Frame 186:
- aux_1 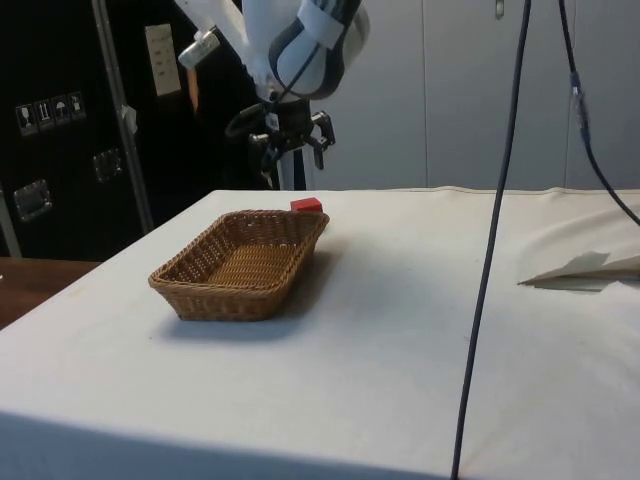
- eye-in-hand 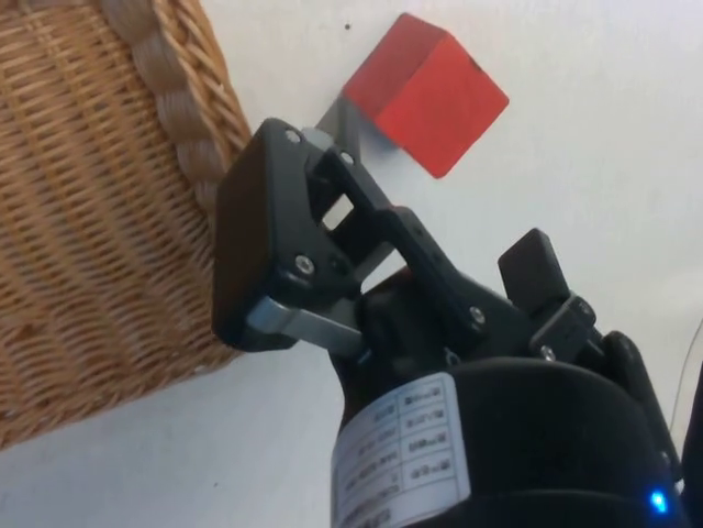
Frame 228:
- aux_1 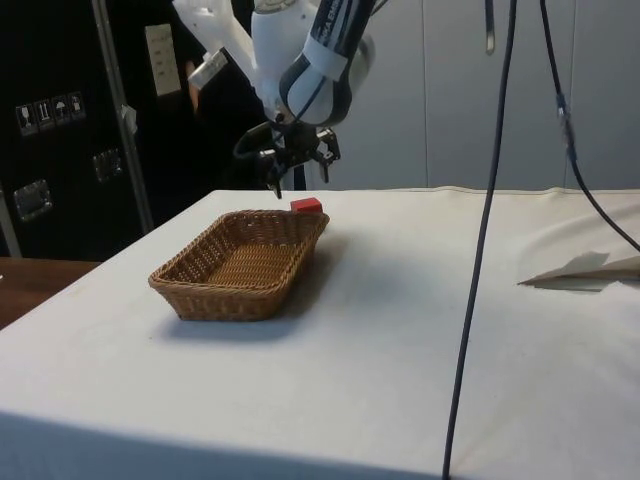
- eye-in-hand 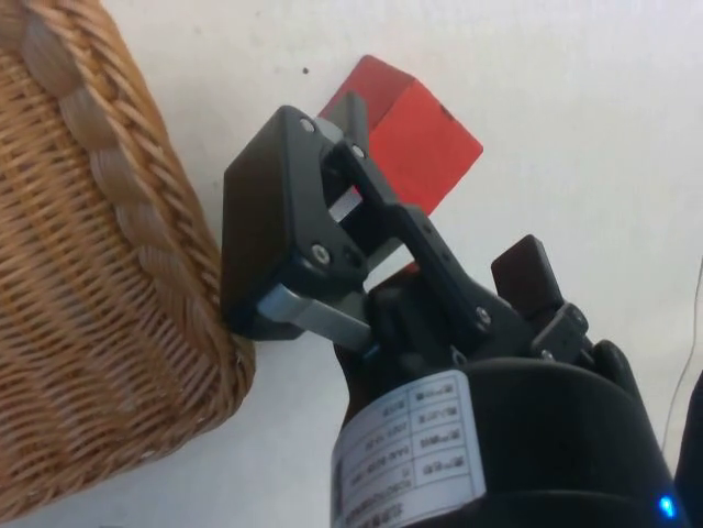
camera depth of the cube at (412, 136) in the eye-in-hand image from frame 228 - 27 cm
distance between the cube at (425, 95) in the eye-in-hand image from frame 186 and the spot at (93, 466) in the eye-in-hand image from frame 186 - 28 cm
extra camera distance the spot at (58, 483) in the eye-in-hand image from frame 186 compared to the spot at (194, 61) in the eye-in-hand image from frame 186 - 15 cm
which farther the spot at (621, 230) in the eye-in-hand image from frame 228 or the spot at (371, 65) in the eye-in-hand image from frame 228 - the spot at (621, 230) in the eye-in-hand image from frame 228
